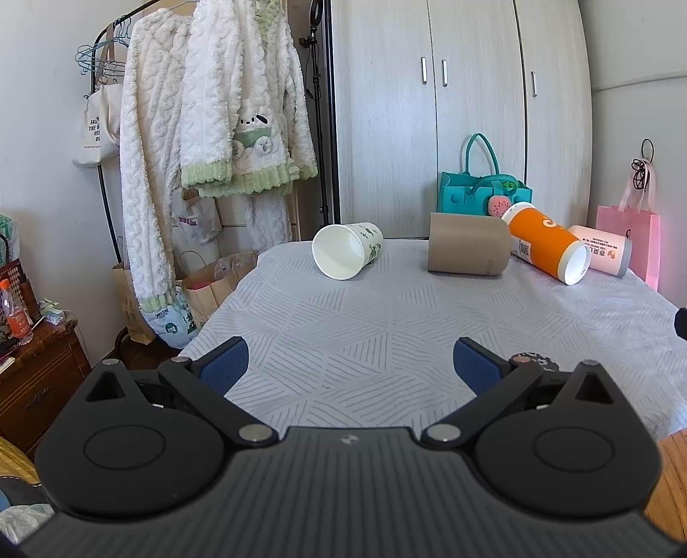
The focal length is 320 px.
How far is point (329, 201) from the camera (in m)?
1.29
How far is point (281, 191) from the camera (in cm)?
88.7
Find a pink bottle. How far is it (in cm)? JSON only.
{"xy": [612, 250], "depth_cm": 34.8}
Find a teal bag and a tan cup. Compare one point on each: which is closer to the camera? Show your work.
Teal bag: at (463, 194), depth ≈ 86.8 cm
Tan cup: at (473, 245), depth ≈ 36.1 cm
Depths: 36.1 < 86.8
Closer to the camera: tan cup
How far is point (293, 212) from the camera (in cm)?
121.6
